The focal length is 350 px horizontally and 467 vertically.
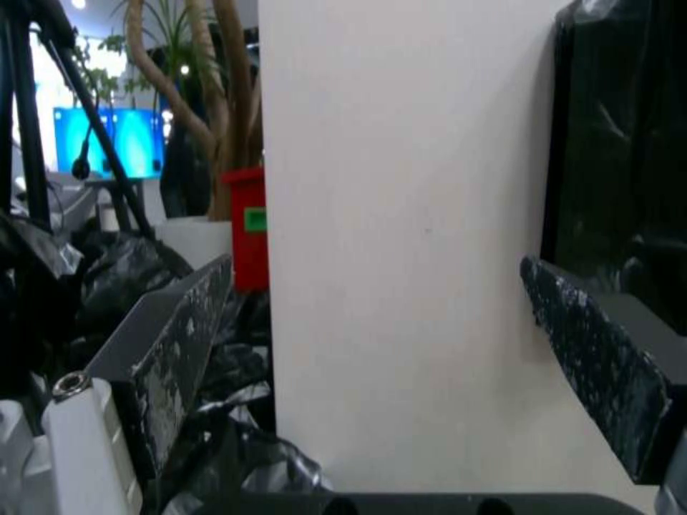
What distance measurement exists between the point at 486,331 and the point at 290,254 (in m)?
0.33

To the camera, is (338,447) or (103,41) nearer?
(338,447)

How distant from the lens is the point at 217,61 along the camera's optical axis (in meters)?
1.06

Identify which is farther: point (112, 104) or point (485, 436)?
point (112, 104)

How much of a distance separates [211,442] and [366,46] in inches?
19.61

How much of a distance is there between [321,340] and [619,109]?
473mm

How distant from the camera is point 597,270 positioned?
1.423ft

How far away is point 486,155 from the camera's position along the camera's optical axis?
0.50 meters

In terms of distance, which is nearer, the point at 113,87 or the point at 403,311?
the point at 403,311

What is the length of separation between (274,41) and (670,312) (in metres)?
0.63

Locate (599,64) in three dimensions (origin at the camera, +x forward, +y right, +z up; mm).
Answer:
(402, 297, 167)

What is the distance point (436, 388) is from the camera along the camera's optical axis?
1.817ft

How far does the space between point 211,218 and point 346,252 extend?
631mm

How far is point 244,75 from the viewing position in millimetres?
947

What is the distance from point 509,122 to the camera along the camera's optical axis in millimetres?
487

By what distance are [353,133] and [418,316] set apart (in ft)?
0.79

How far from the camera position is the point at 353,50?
1.793ft

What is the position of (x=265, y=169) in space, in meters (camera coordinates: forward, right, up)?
(0.606, -0.133, 0.113)

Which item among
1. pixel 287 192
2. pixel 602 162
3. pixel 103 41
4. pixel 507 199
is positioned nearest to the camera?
pixel 602 162

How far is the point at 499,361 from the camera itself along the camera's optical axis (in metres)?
0.52

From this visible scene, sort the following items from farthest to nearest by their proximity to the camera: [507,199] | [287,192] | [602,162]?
[287,192], [507,199], [602,162]

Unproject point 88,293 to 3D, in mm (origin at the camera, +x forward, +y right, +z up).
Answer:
(582, -425, -46)

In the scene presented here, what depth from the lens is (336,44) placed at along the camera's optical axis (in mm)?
553
